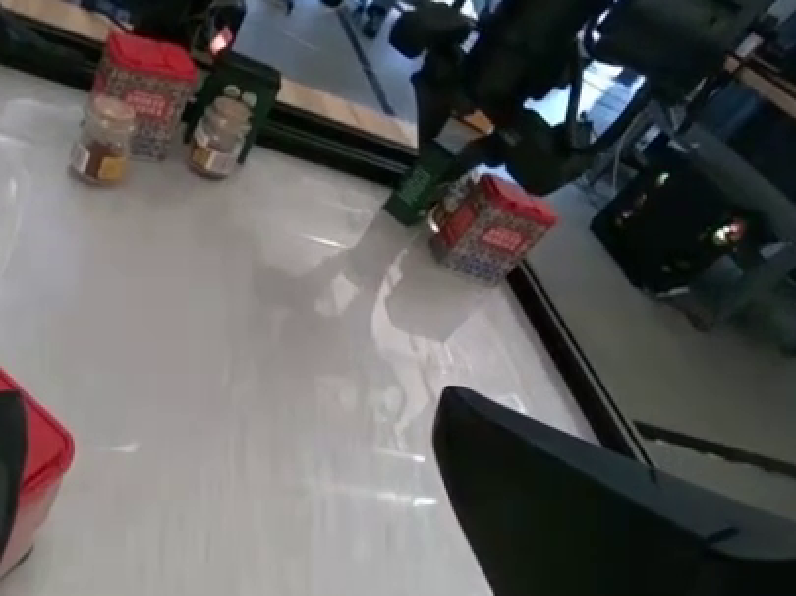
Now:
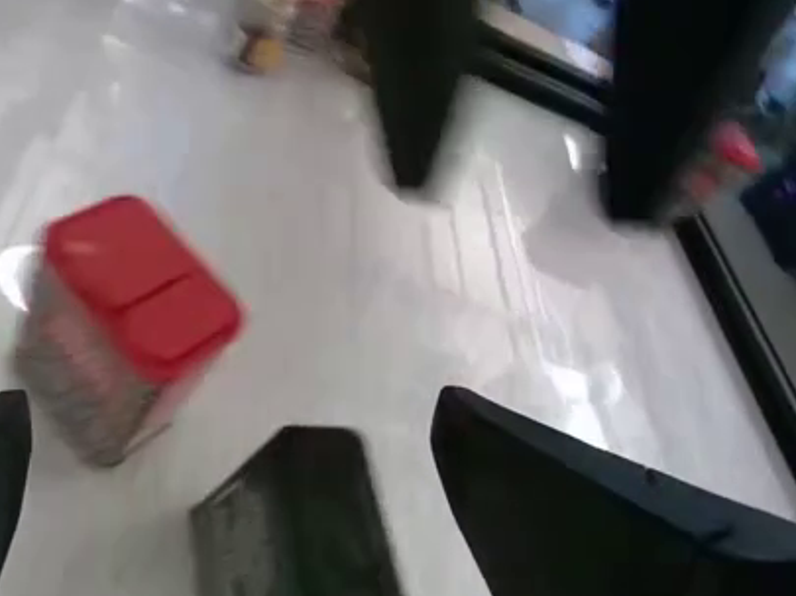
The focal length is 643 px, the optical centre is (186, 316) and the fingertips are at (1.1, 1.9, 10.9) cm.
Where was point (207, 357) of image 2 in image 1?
[45, 486]
